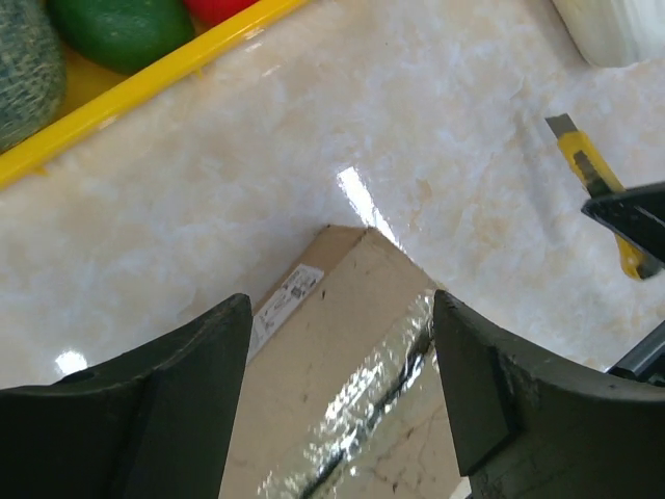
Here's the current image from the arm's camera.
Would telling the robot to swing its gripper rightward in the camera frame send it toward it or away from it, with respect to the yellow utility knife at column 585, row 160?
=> toward it
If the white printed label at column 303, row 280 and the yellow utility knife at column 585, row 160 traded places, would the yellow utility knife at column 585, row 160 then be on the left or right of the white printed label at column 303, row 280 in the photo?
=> left
